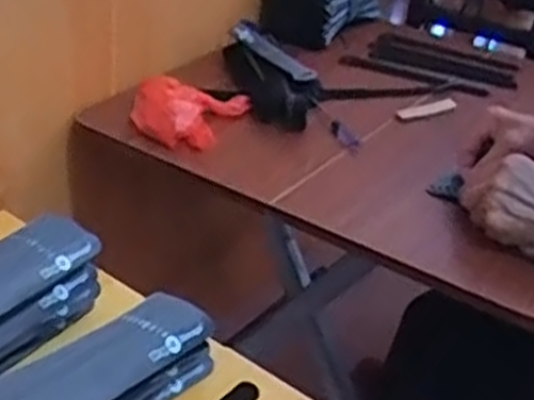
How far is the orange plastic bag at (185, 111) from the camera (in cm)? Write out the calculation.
Endpoints: (140, 85), (247, 112)
Physical span ≈ 12.7 cm
Span in pixels = sqrt((247 - 140)^2 + (112 - 85)^2) = 110 px
Focal length ≈ 850 px
Distance = focal length * physical span / span in pixels = 850 * 12.7 / 110 = 98.1 cm
